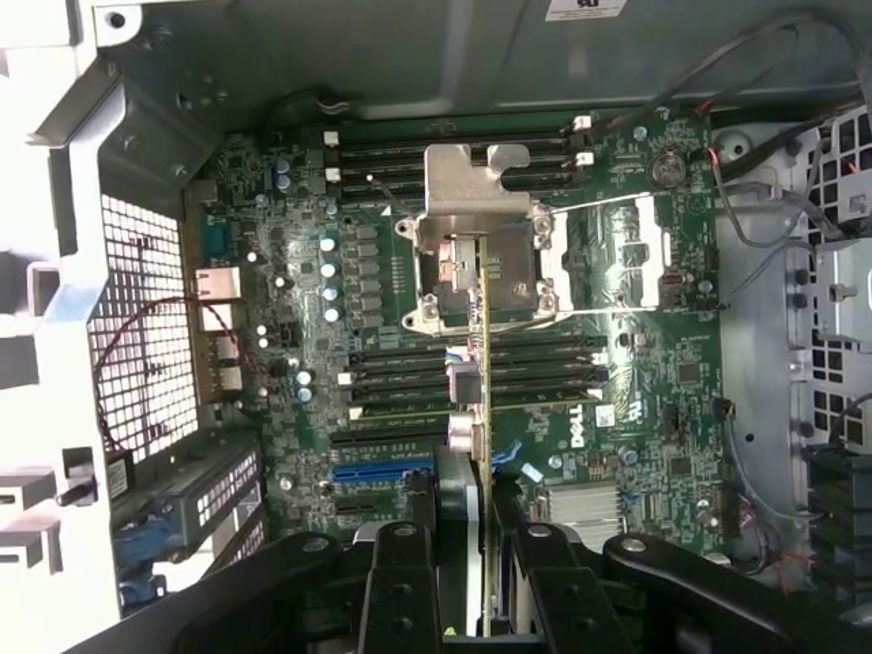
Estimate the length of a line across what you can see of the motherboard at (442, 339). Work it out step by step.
Physical span ≈ 30.3 cm
Edges: (210, 348), (718, 329)
Span in the image = √((718 - 210)² + (348 - 329)²) = 508 px
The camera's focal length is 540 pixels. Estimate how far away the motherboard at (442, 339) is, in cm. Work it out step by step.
Depth = focal length · physical span / span in the image = 540 · 30.3 / 508 = 32.2 cm
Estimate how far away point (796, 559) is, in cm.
33.7
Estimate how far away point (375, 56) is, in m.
0.24
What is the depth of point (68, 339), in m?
0.17
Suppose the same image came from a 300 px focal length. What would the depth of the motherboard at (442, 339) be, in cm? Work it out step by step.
Depth = focal length · physical span / span in the image = 300 · 30.3 / 508 = 17.9 cm
